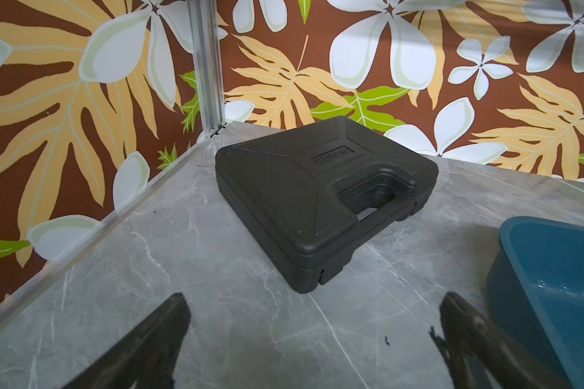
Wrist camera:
<question>If we only count the gripper's forward direction, how far is the large black moulded case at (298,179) from the fingertips?
A: 361 millimetres
B: 175 millimetres</question>
<answer>B: 175 millimetres</answer>
<question>left/right distance from the fingertips to the large black moulded case
Give it in millimeters.</question>
<answer>Left 16 millimetres</answer>
